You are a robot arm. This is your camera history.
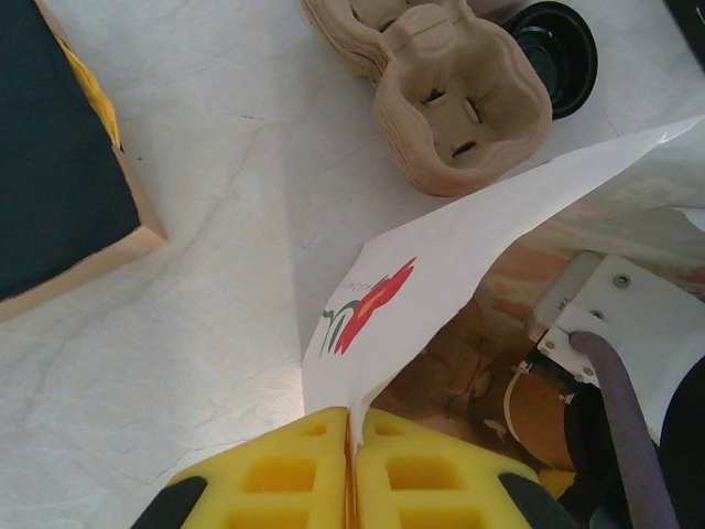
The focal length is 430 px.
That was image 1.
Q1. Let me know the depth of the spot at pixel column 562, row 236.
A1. That's 173 millimetres.

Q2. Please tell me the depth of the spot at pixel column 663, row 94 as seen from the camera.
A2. 404 millimetres or so.

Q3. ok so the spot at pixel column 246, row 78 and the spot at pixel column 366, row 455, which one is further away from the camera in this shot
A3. Probably the spot at pixel column 246, row 78.

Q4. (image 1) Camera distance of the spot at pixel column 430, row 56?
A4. 288 millimetres or so.

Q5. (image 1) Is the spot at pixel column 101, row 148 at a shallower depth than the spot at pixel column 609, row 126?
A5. Yes

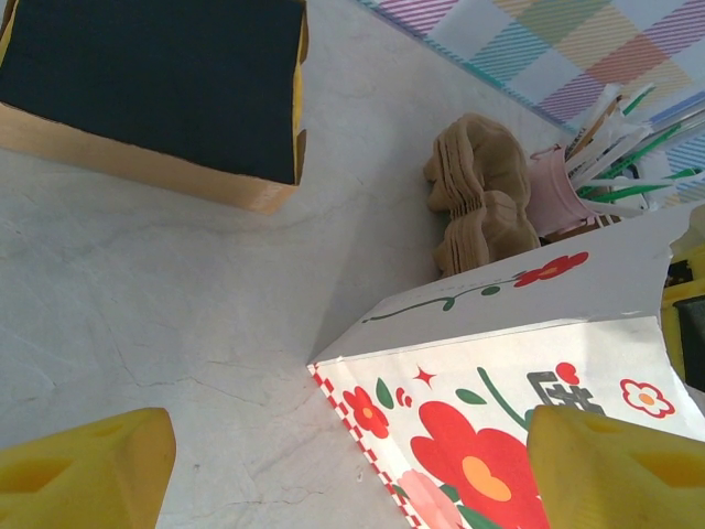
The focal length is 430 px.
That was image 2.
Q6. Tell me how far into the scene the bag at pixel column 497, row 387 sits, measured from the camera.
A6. Looks like 218 millimetres.

